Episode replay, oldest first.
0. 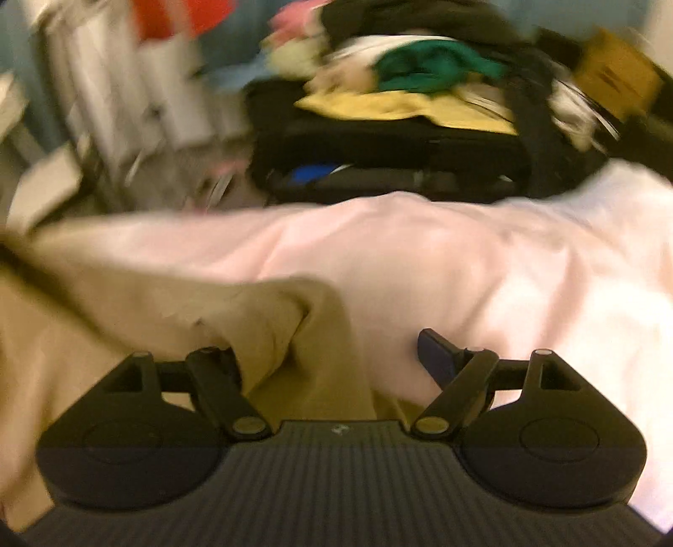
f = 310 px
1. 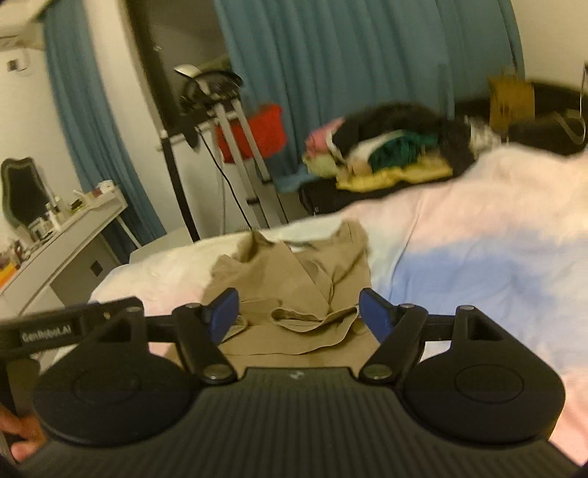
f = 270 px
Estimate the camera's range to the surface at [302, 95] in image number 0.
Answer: 66.6 centimeters.
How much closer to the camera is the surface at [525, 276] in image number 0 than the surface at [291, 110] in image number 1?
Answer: 119.3 centimeters.
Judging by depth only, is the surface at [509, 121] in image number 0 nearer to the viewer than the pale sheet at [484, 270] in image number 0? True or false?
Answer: False.
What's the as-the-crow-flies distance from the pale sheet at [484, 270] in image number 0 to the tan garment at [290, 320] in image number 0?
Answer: 12.4 centimeters.
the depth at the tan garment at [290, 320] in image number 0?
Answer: 12.9 centimeters.
